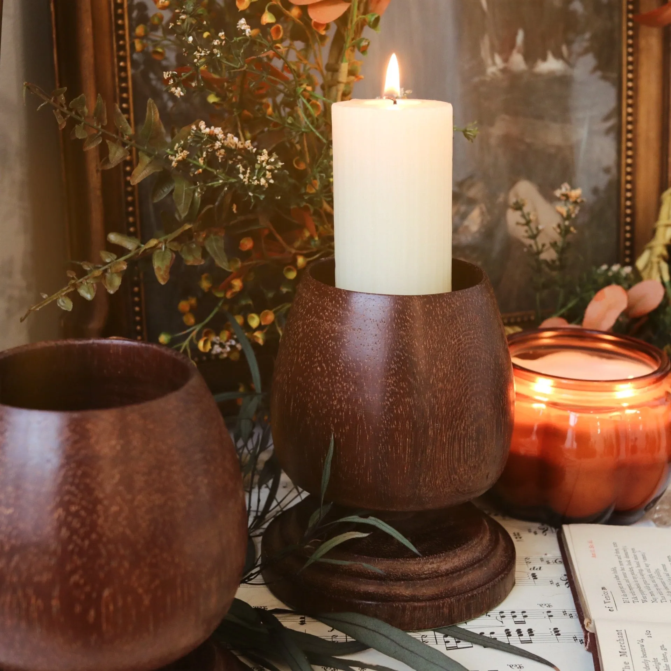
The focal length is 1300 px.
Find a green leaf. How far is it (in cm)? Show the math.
Position in the image: (381, 528)
Endpoints: (329, 522), (421, 553)
Size in the image = √((421 - 329)² + (553 - 522)²) = 97 px
Physical size ≈ 4.1 cm
Distance = focal length × physical size / size in the image = 1300 × 4.1 / 97 = 54.9 cm
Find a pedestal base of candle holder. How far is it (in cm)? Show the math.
Position in the image: (407, 577)
Endpoints: (266, 569), (513, 567)
Size in the image = √((513 - 266)² + (569 - 567)²) = 247 px
Physical size ≈ 11.1 cm
Distance = focal length × physical size / size in the image = 1300 × 11.1 / 247 = 58.4 cm
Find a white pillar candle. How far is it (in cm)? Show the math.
Position in the image: (392, 195)
Endpoints: (392, 58), (396, 294)
Size in the image = √((396 - 392)² + (294 - 58)²) = 236 px
Physical size ≈ 10.3 cm
Distance = focal length × physical size / size in the image = 1300 × 10.3 / 236 = 56.7 cm
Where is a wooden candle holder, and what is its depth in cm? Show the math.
Position in the image: (394, 447)
Endpoints: (391, 297), (402, 627)
Size in the image = √((402 - 391)² + (627 - 297)²) = 330 px
Physical size ≈ 14.3 cm
Distance = focal length × physical size / size in the image = 1300 × 14.3 / 330 = 56.3 cm
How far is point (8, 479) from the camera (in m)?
0.447
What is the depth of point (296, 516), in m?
0.617
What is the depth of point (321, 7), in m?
0.647
